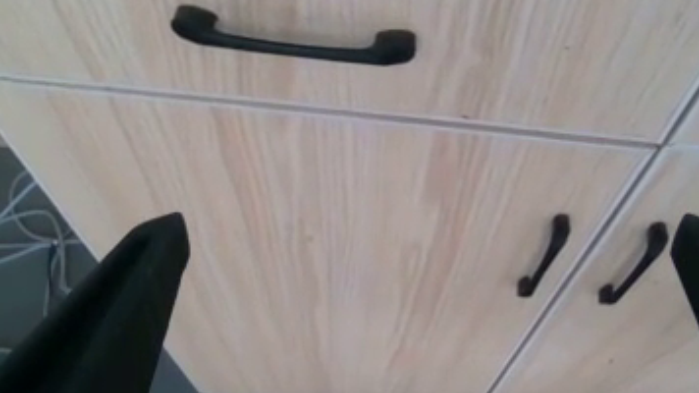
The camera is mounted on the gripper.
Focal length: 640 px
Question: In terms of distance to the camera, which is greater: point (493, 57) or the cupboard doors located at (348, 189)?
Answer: The cupboard doors located at (348, 189) is further.

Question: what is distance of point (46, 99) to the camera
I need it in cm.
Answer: 43.5 cm from the camera.

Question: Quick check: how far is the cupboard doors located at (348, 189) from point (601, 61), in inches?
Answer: Close to 7.9 in.

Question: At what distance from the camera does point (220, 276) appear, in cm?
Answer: Somewhere near 62.9 cm.

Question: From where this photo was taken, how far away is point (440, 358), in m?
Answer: Point (440, 358) sits about 0.758 m away.

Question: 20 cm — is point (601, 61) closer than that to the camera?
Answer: No

